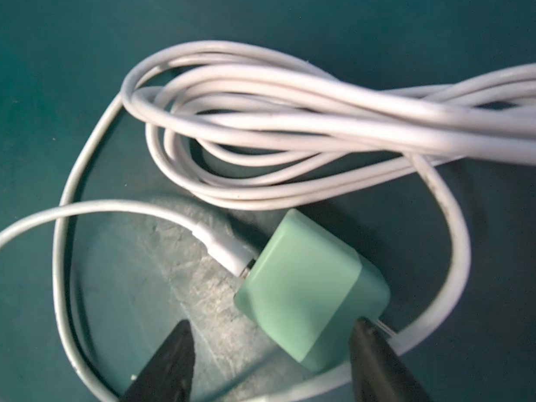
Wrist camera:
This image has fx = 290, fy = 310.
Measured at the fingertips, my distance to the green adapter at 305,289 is 18 millimeters.
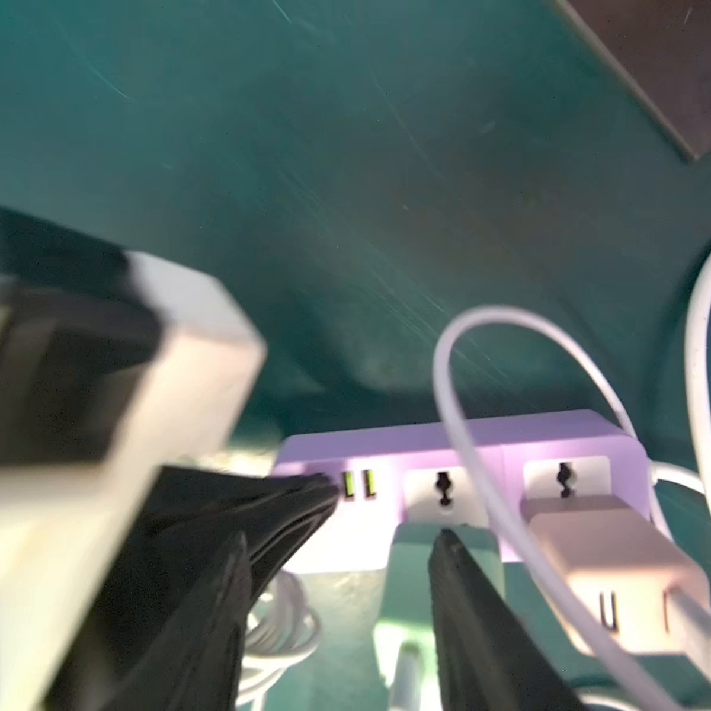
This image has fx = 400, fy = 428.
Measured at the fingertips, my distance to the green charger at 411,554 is 58 millimeters.
